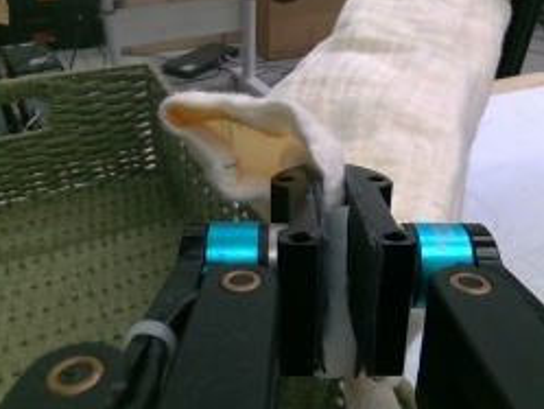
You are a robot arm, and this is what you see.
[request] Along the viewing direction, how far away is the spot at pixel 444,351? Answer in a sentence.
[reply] The spot at pixel 444,351 appears at a camera distance of 6.7 cm.
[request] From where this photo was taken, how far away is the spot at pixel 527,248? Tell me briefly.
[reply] The spot at pixel 527,248 sits 41.1 cm from the camera.
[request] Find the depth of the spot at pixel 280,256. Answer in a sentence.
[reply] From the viewpoint of this photo, the spot at pixel 280,256 is 8.1 cm away.
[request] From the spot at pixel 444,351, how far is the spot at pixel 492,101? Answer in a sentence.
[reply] The Euclidean distance from the spot at pixel 444,351 to the spot at pixel 492,101 measures 67.3 cm.
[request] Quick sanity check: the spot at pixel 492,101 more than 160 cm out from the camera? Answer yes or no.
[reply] No
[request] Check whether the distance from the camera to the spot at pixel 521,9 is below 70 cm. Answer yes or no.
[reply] No
